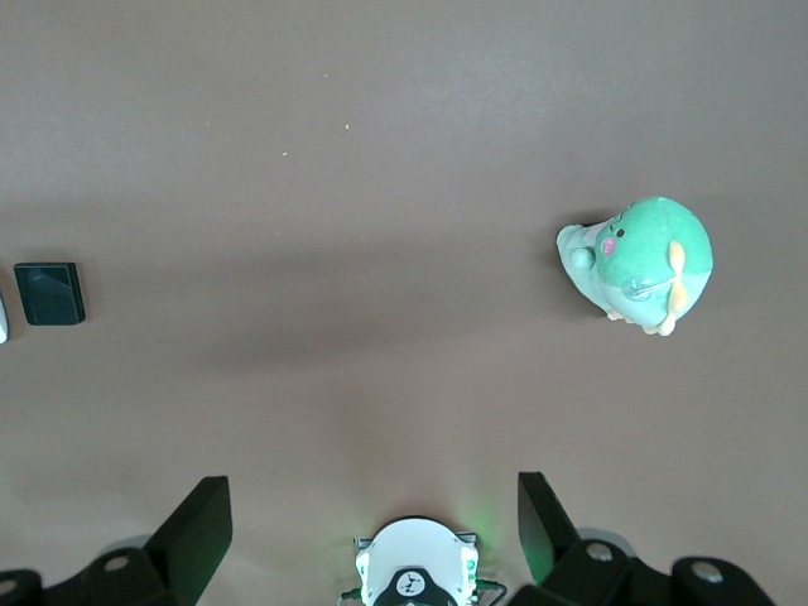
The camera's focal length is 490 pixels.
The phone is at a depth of 638 mm.
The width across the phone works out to 80 mm.
